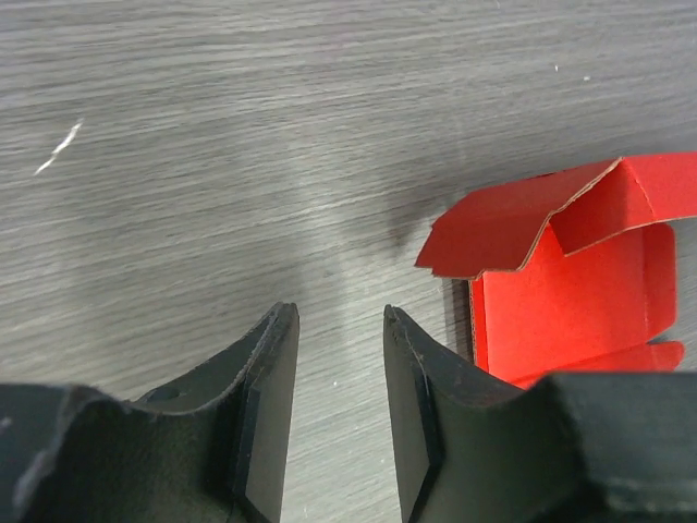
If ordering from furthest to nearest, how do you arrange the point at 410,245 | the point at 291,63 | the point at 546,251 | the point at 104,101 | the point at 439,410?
the point at 546,251 > the point at 410,245 > the point at 291,63 > the point at 104,101 > the point at 439,410

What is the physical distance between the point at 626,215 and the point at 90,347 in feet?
0.641

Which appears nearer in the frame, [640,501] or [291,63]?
[640,501]

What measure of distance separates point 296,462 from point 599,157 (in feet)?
0.749

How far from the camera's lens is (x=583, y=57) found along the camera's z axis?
0.230m

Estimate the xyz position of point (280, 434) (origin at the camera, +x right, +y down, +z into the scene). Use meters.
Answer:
(-0.017, 0.043, 0.108)

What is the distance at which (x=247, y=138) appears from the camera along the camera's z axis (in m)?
0.176

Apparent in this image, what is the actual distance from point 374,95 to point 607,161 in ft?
0.328

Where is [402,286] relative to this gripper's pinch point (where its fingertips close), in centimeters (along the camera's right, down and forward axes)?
(2.9, -0.8, 5.6)

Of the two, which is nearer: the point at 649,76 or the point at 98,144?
the point at 98,144

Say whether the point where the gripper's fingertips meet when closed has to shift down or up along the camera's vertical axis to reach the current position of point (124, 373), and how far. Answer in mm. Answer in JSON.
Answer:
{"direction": "down", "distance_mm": 25}

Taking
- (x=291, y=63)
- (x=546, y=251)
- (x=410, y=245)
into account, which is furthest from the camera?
(x=546, y=251)

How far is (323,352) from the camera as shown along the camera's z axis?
195 millimetres

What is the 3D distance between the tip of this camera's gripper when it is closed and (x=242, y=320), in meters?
0.054

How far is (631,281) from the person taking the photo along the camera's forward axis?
0.836 feet

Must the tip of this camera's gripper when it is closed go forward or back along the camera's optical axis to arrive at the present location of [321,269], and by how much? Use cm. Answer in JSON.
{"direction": "forward", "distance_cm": 4.2}

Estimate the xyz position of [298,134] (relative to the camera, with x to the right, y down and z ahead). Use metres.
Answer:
(-0.022, -0.055, 0.183)

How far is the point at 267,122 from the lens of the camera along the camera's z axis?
0.585 ft

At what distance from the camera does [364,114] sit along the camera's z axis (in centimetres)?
19.2

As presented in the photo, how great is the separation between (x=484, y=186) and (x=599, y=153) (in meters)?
0.080

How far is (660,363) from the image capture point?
0.259 meters

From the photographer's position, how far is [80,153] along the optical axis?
157 mm

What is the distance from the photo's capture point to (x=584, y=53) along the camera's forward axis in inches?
9.05

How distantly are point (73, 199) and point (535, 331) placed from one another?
22.7 cm

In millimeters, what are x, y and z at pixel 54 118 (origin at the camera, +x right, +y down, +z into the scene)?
(-107, -53, 154)

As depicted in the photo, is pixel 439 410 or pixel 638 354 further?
pixel 638 354

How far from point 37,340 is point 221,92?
0.118 m
